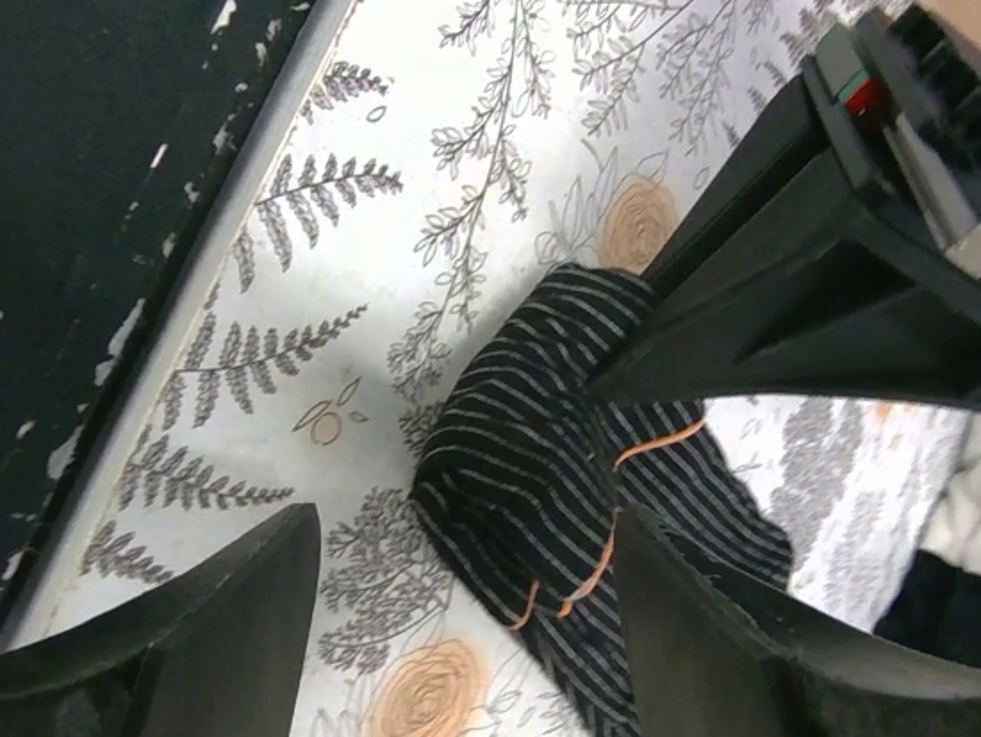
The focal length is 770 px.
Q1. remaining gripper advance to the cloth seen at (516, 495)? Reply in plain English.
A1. Looking down the gripper's axis, the fingertips are behind the cloth seen at (516, 495) by 0.5 inches.

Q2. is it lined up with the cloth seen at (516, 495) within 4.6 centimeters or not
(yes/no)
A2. Yes

